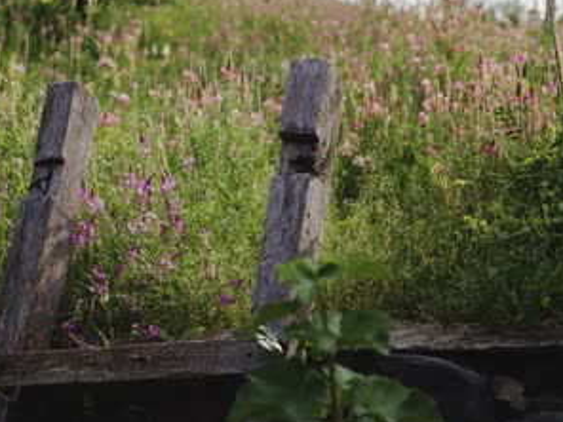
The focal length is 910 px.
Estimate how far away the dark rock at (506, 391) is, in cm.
271.7
